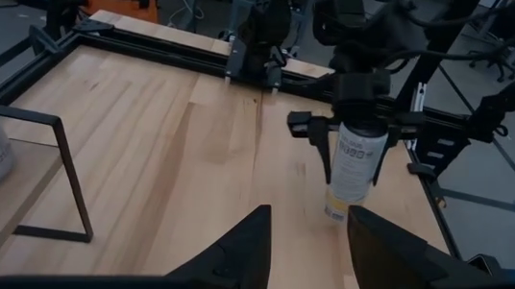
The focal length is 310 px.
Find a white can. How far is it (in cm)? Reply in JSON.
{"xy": [359, 149], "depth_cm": 37.6}
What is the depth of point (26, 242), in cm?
34.4
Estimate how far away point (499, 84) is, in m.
3.800
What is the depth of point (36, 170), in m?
0.247
